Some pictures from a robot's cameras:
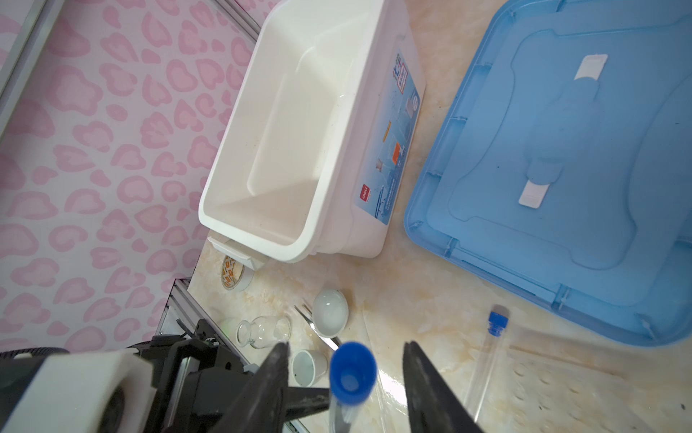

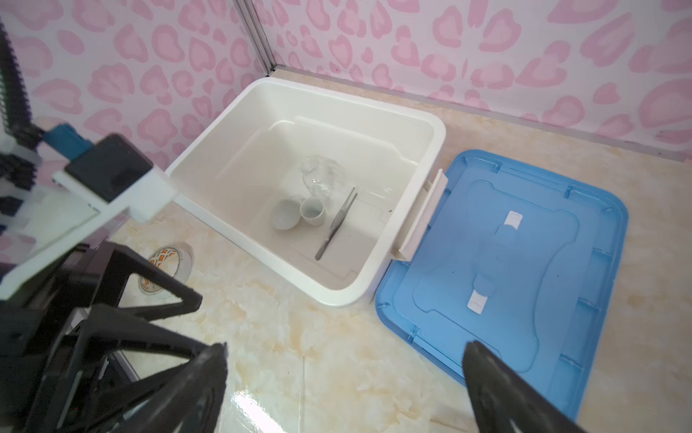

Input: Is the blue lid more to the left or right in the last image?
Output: right
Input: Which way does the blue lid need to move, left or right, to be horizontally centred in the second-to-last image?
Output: left
